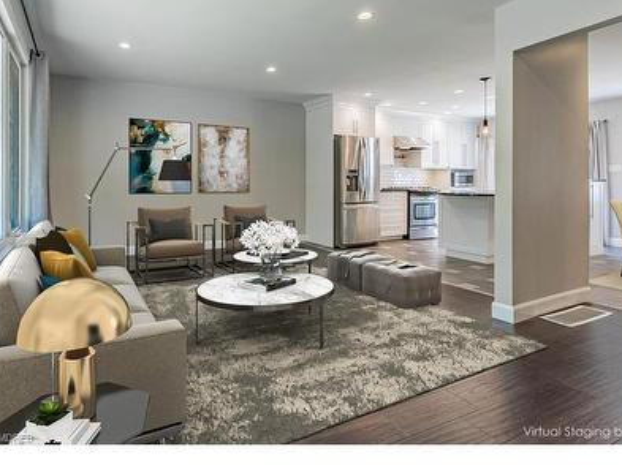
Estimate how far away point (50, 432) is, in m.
1.051
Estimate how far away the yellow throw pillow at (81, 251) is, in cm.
323.1
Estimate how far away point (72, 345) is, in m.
1.028
